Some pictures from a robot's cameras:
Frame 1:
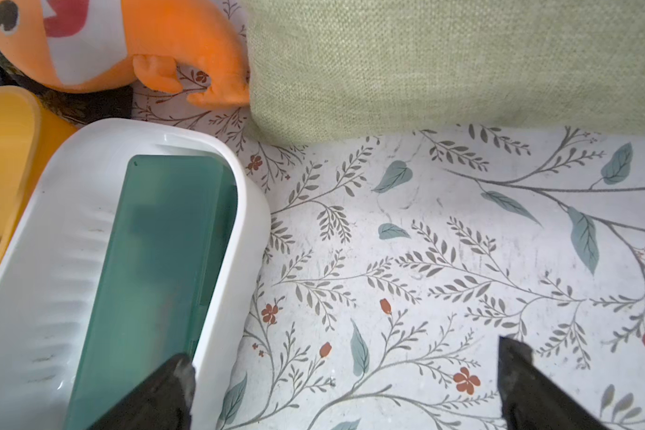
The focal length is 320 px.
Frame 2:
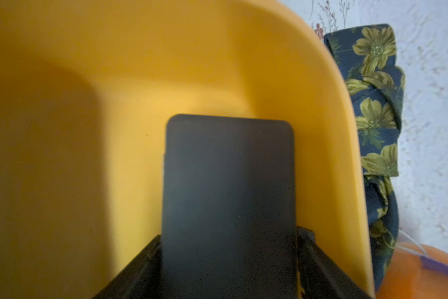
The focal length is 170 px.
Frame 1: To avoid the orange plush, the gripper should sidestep right.
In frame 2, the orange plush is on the right.
